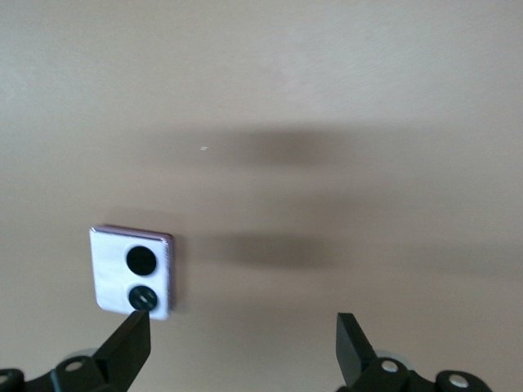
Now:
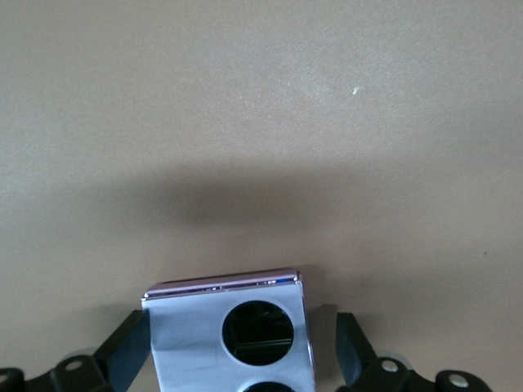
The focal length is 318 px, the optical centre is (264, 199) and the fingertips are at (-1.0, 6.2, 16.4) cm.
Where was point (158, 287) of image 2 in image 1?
[101, 226]
